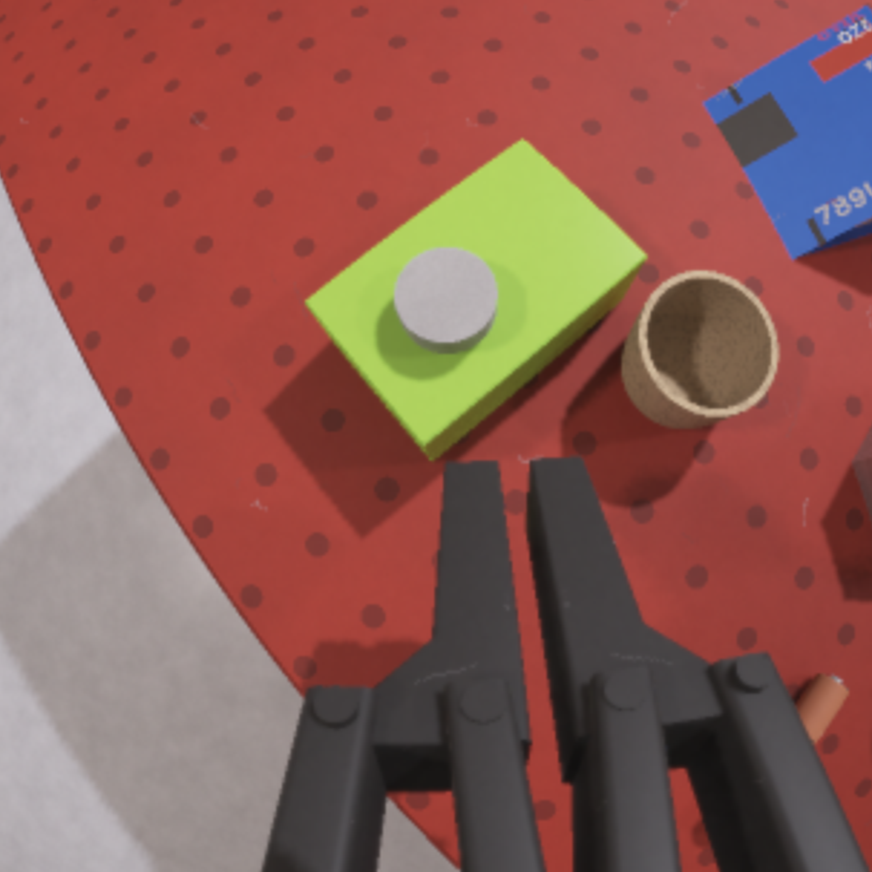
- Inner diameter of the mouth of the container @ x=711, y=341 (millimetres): 30
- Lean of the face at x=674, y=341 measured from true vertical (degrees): 90
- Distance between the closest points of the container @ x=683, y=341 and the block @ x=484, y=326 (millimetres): 6
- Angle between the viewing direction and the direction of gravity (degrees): 10
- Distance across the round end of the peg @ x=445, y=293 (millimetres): 20
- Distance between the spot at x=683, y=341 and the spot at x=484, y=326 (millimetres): 59
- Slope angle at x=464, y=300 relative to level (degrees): 0
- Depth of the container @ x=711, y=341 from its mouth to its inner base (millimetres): 21
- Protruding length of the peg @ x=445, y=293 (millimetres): 8
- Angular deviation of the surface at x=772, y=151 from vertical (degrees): 52
